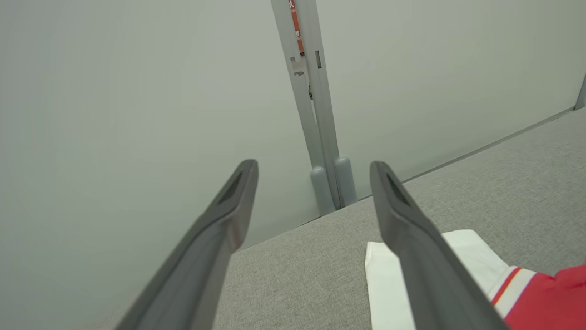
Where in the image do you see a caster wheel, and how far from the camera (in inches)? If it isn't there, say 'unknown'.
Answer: unknown
From the camera's point of view, is the grey post at column 304, row 103 more than 9.5 inches away? If it isn't there, say 'unknown'.
Answer: Yes
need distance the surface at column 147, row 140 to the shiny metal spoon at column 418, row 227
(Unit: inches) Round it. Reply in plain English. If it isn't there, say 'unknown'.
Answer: unknown
